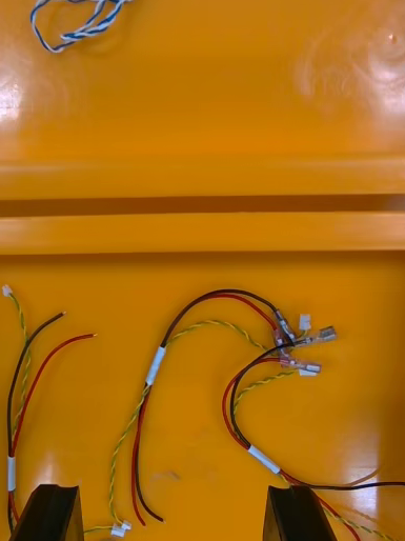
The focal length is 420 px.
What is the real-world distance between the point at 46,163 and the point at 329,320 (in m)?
0.167

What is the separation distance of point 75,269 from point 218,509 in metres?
0.173

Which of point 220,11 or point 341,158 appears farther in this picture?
point 220,11

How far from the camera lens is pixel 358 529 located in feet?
0.846

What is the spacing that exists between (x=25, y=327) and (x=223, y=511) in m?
0.167

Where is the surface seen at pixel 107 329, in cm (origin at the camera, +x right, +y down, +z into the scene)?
(-5.4, 3.4, 23.2)

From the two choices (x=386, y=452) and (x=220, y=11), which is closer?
(x=220, y=11)

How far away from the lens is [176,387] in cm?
23.9

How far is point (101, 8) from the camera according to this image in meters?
0.205

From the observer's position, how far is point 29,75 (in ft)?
0.693

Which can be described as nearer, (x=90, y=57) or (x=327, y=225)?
(x=327, y=225)

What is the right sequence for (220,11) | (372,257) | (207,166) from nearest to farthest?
(207,166)
(220,11)
(372,257)

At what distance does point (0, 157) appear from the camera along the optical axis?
8.53 inches

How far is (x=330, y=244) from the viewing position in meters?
0.165

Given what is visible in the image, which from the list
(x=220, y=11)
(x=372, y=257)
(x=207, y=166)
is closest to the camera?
(x=207, y=166)

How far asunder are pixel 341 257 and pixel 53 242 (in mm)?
150

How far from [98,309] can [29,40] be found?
0.142 m

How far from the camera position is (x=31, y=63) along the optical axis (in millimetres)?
210

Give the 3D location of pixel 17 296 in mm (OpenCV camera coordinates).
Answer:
(-105, 15, 228)

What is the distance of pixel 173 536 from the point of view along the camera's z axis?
255mm

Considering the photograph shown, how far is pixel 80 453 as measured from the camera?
0.801 feet

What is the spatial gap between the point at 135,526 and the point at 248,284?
17.2cm

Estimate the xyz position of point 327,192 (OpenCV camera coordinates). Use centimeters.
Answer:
(4.7, -2.9, 16.1)
